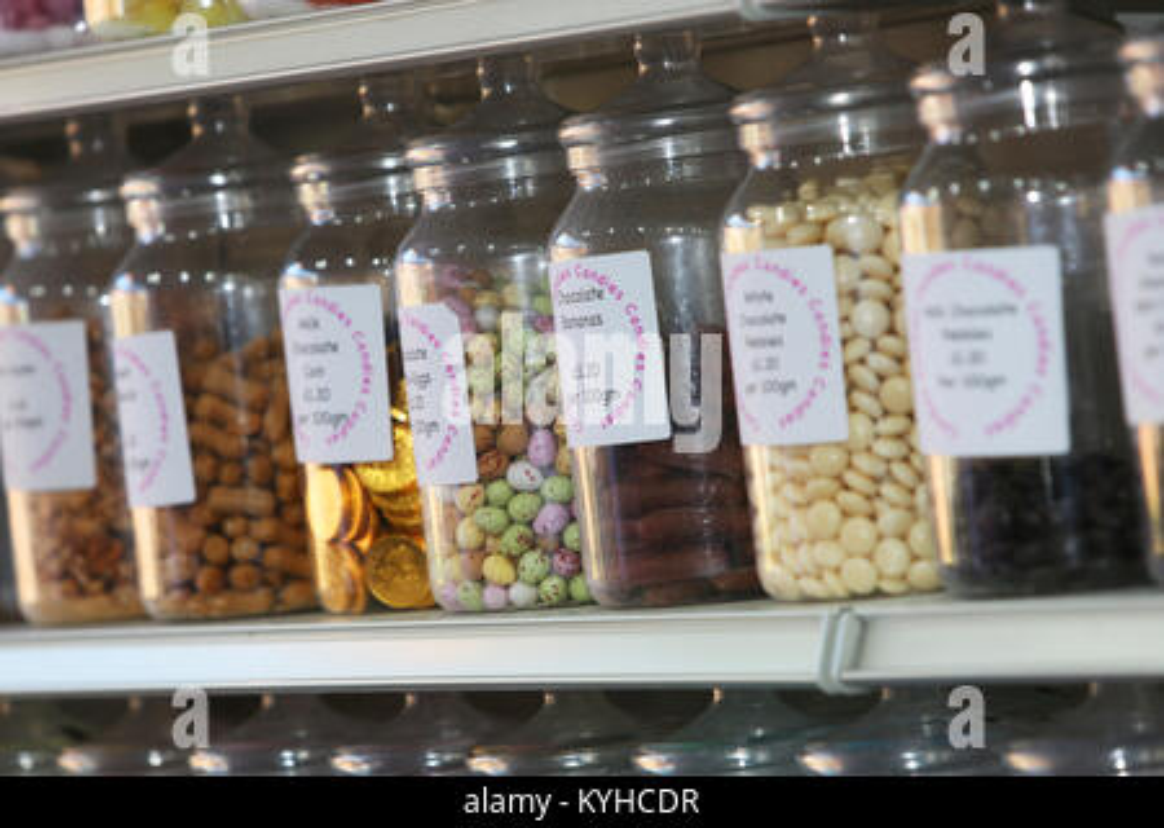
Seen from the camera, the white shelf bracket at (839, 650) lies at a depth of 131 centimeters.
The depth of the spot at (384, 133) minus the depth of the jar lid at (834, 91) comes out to 22 centimeters.
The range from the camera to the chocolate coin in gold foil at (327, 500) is 155 centimeters.
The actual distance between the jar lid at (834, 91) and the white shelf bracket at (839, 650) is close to 25 centimeters.
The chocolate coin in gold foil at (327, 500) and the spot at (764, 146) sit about 30 centimeters from each other.
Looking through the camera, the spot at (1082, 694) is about 139 centimeters away.
